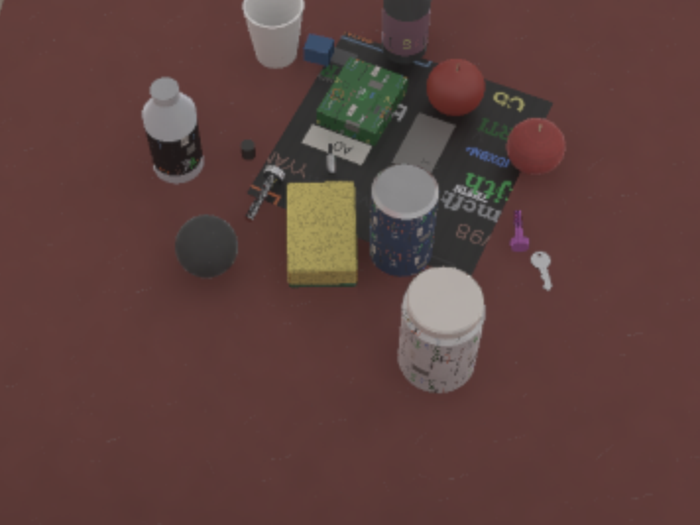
<question>Tell me the distance from the camera to the cup at (274,10). Measure in meters. Digits only.</question>
<answer>1.43</answer>
<question>What distance is there between the cup at (274,10) and the bottle at (172,132)? Measure in meters. Digits only.</question>
<answer>0.24</answer>
<question>Depth reading at the bottle at (172,132)? Measure in meters. Digits only.</question>
<answer>1.28</answer>
<question>how far away is the point at (463,374) from the camera in this shot
Measure in meters. Digits only.</question>
<answer>1.21</answer>
<question>How far away does the point at (360,26) sit from the point where this was shot? Measure in meters. Digits only.</question>
<answer>1.48</answer>
